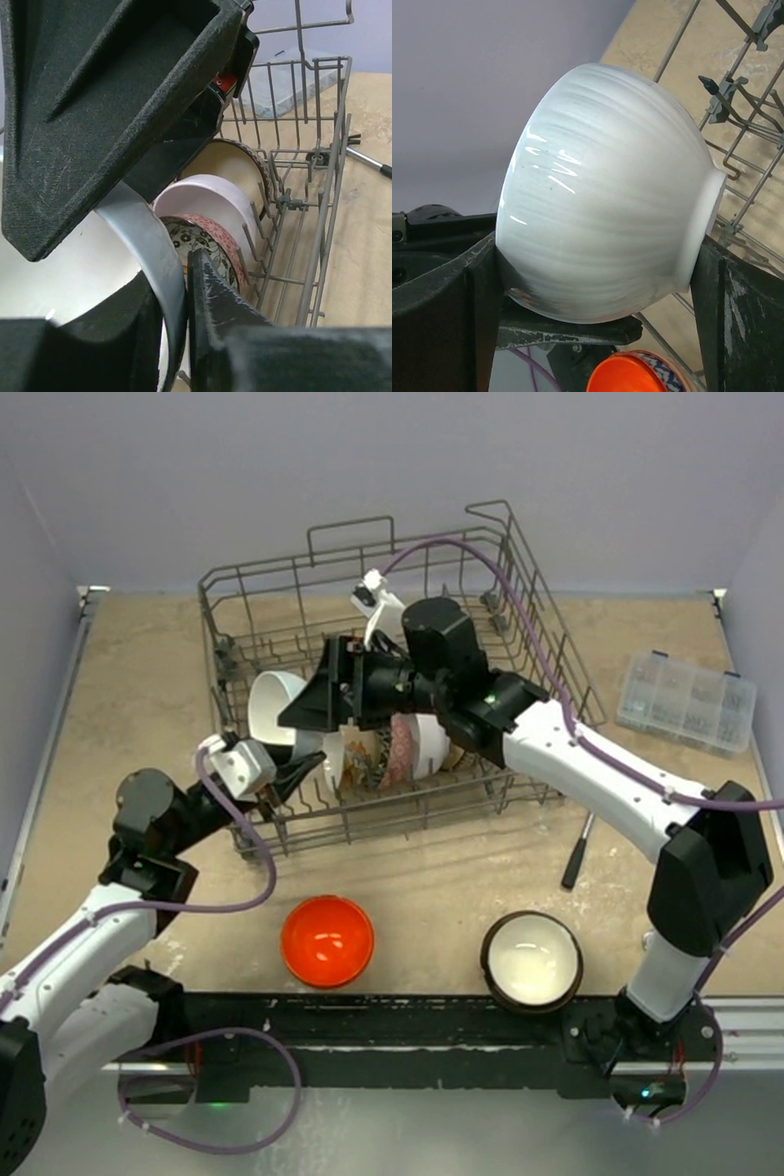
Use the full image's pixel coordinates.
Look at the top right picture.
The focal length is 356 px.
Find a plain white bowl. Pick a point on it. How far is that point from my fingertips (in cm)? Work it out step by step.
Where the fingertips would meet: pixel (598, 238), depth ~ 15.0 cm
Plain white bowl: pixel (601, 221), depth ~ 11.5 cm
Ahead = object depth - fingertip depth = 11.5 - 15.0 = -3.5 cm
Right of the fingertips ~ 0.1 cm
Down from the fingertips ~ -0.9 cm
Distance = sqrt(ahead**2 + right**2 + down**2) = sqrt((-3.5)**2 + 0.1**2 + (-0.9)**2) = 3.6 cm
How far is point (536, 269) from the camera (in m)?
0.12
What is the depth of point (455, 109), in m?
0.57
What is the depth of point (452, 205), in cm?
70.4
